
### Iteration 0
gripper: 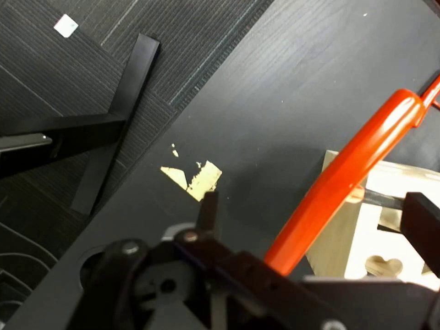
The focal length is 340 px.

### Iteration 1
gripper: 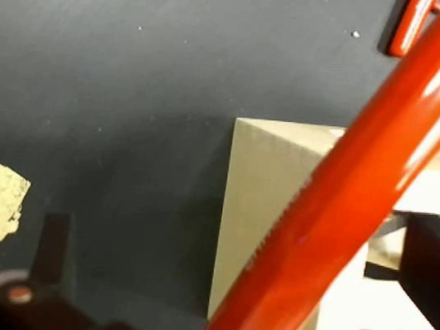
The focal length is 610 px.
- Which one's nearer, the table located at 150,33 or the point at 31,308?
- The point at 31,308
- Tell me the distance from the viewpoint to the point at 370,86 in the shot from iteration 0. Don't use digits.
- Forty centimetres
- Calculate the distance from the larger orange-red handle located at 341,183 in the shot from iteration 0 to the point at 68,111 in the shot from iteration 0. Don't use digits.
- One hundred sixteen centimetres
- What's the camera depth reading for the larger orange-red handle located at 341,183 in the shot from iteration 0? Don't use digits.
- Eighteen centimetres
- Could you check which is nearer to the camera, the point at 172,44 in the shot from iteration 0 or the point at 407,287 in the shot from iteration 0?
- The point at 407,287 in the shot from iteration 0
